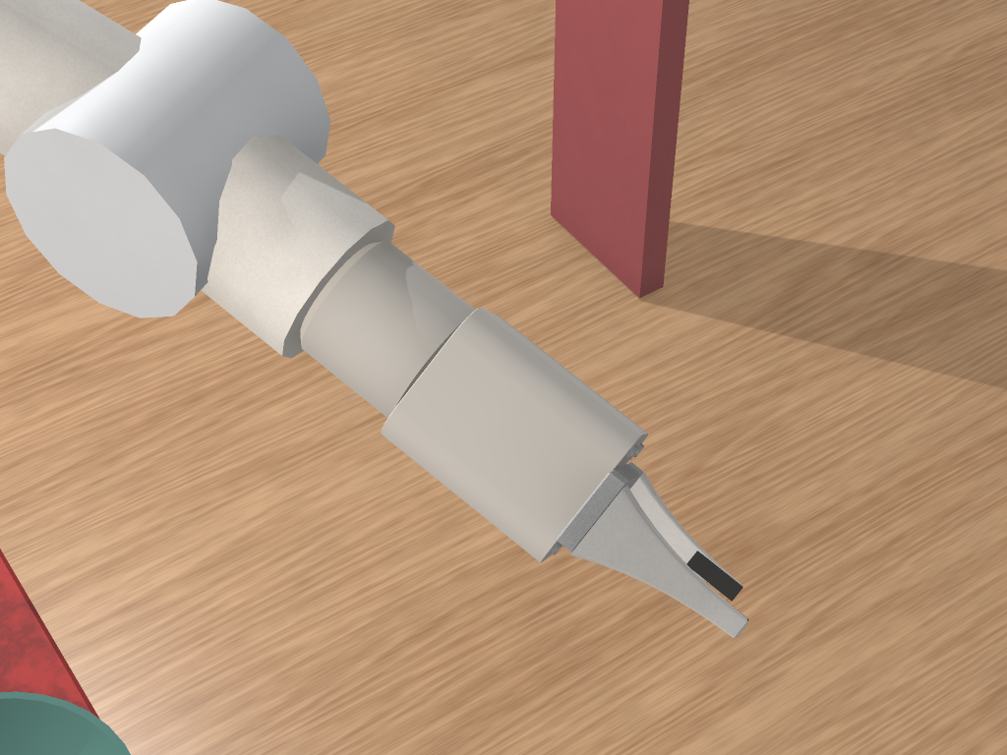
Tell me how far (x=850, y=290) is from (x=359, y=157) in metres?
0.667

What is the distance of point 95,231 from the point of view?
0.512 m

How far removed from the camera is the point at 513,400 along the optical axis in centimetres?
48.4

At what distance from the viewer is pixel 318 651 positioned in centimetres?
166.2

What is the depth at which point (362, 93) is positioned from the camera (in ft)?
7.571

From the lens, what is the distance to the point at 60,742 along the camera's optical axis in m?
0.651

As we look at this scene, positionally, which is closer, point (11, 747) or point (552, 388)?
point (552, 388)

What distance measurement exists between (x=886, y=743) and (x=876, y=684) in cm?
6.6

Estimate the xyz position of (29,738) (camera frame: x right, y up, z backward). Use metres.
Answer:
(-0.186, -0.142, -0.653)

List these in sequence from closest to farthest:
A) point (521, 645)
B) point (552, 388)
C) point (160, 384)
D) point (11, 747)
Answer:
point (552, 388) → point (11, 747) → point (521, 645) → point (160, 384)

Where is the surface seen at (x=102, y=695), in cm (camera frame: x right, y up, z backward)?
(-39.2, -31.1, -162.6)

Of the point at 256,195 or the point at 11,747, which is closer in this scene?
the point at 256,195

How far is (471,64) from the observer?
7.728 feet

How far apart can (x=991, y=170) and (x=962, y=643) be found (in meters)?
0.771

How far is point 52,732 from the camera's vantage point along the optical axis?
0.652m

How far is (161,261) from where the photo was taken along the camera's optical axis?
507 millimetres

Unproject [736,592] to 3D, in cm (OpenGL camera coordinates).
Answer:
(7.7, -7.1, -55.3)

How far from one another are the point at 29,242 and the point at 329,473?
559 millimetres

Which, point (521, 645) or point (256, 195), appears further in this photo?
point (521, 645)

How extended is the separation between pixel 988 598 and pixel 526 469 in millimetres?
1333

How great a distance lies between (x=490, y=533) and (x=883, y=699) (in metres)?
0.437

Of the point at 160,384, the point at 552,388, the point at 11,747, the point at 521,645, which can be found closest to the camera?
the point at 552,388

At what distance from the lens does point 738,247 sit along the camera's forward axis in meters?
2.083
